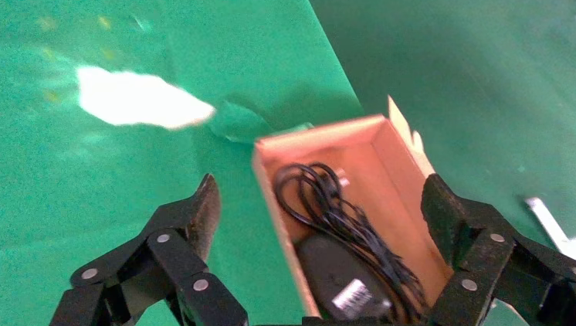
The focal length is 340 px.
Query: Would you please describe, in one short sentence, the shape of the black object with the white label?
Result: It has a smooth, rounded, oval-like shape.
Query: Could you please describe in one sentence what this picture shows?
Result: Two black gripper fingers are positioned over an open cardboard box holding black cable and a rounded black object with a white label, with a green surface around it.
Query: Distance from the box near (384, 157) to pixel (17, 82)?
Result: 0.478 metres
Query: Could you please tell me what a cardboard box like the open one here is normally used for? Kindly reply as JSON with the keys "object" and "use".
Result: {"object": "cardboard box", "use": "storing or carrying things"}
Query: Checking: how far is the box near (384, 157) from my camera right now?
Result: 0.466 metres
